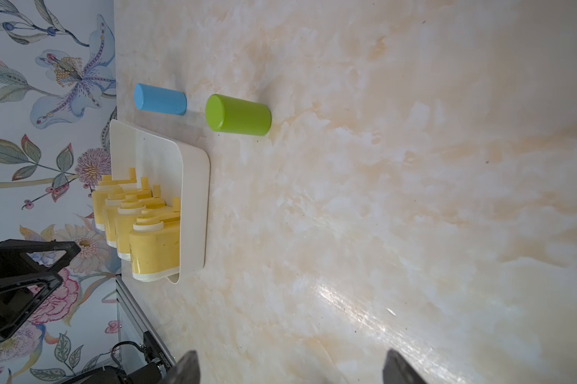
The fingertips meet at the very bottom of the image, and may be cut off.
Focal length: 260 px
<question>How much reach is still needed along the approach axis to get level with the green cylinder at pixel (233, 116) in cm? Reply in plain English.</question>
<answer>The approach-axis offset between the TCP and the green cylinder at pixel (233, 116) is 17.9 centimeters.</answer>
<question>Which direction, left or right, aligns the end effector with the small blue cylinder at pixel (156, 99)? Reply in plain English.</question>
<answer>Measured against the claw, the small blue cylinder at pixel (156, 99) lies left.</answer>
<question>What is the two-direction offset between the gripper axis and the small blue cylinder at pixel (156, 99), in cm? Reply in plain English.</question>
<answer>To center the small blue cylinder at pixel (156, 99) on the tool axis, the gripper moves 17.4 centimeters left and 7.0 centimeters up.</answer>
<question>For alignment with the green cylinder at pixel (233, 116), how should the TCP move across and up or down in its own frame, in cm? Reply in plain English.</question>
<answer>To center the green cylinder at pixel (233, 116) on the tool axis, the gripper moves 5.2 centimeters left and 6.4 centimeters up.</answer>
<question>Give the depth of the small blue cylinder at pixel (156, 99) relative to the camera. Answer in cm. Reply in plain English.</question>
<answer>From the lens, the small blue cylinder at pixel (156, 99) is about 33.0 centimeters away.</answer>
